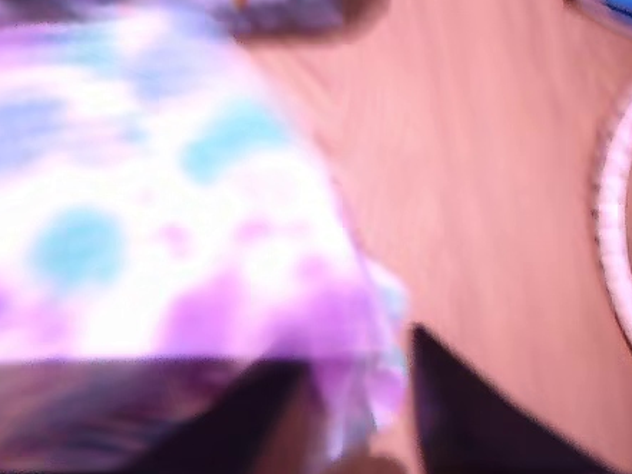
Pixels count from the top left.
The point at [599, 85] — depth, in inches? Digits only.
11.9

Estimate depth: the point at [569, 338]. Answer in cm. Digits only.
26.7

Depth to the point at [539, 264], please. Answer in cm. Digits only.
26.7

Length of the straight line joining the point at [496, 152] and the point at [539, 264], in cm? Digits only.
5.0

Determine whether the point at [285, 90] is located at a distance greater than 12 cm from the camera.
Yep.

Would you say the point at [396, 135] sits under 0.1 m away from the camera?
Nope.

